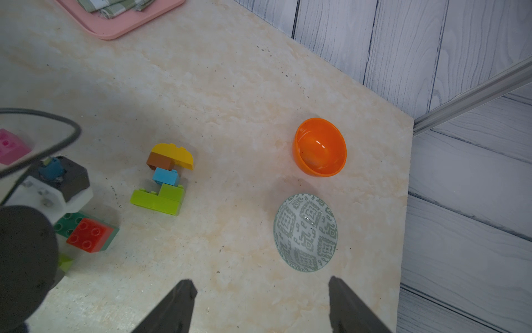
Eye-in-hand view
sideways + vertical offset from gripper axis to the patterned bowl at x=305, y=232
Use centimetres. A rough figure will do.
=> right 8 centimetres, down 15 centimetres
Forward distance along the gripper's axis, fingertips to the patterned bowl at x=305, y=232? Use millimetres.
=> ~201 millimetres
